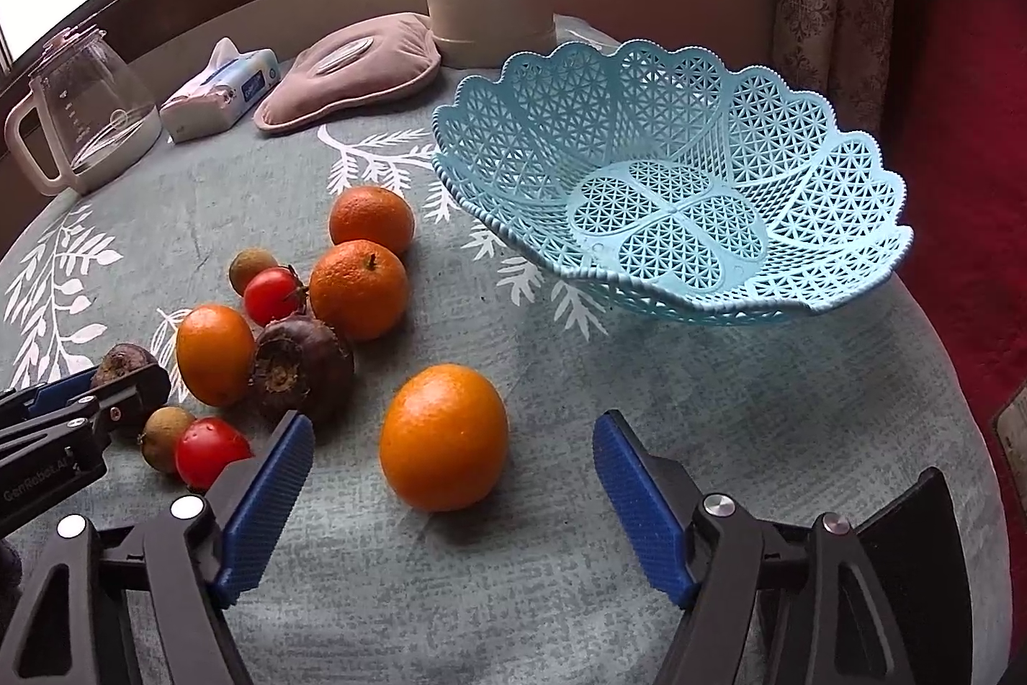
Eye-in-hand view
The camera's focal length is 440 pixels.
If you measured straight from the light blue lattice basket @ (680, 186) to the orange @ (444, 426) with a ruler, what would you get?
Taking depth into account, the light blue lattice basket @ (680, 186) and the orange @ (444, 426) are 0.181 m apart.
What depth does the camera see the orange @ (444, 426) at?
The distance from the camera to the orange @ (444, 426) is 0.115 m.
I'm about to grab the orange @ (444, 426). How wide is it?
The span of the orange @ (444, 426) from edge to edge is 0.035 m.
